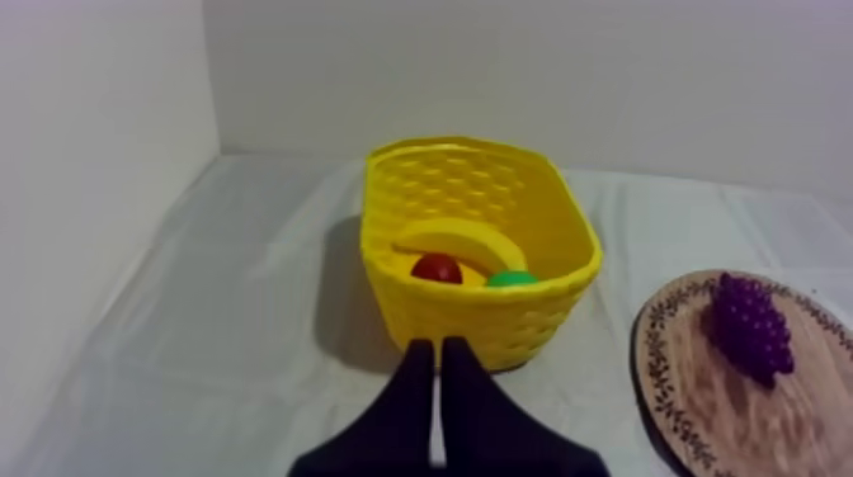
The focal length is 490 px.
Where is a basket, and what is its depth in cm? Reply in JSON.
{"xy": [470, 317], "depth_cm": 34.8}
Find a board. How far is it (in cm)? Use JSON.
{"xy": [705, 411], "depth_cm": 35.9}
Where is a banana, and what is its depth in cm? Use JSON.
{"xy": [460, 239], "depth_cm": 51.5}
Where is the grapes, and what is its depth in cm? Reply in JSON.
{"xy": [749, 324], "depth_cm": 40.0}
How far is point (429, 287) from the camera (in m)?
0.329
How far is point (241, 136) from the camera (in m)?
0.718
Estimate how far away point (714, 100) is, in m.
0.618
